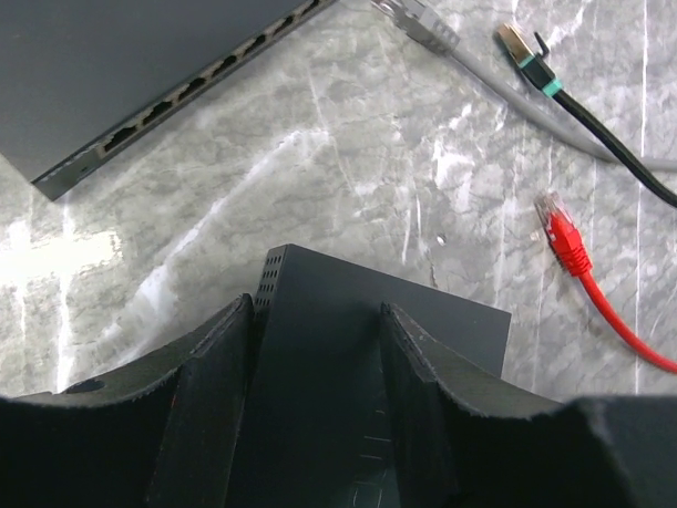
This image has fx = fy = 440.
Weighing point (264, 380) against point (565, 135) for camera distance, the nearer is point (264, 380).
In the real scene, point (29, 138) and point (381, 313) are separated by 4.5 inches, point to point.
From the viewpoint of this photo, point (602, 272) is 9.4 inches away.
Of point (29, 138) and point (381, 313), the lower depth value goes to point (29, 138).
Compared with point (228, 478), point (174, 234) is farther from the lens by 1.1 inches.
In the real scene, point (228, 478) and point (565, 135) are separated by 8.7 inches, point to point.
